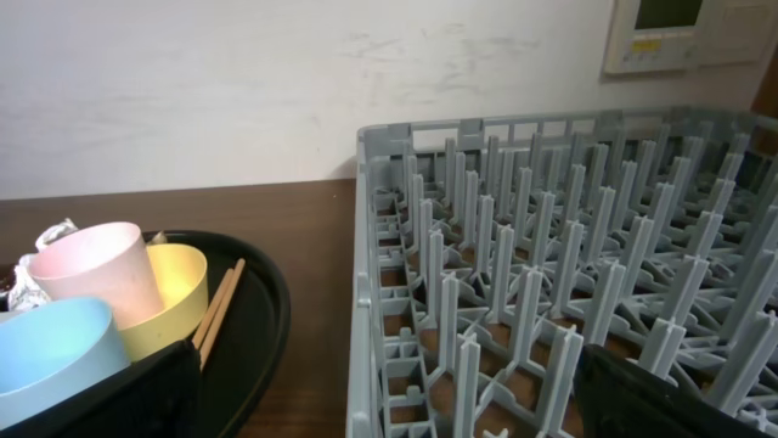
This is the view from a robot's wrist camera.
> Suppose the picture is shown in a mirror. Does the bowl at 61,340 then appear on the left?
no
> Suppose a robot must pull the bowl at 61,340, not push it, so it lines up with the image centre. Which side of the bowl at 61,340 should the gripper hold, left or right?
right
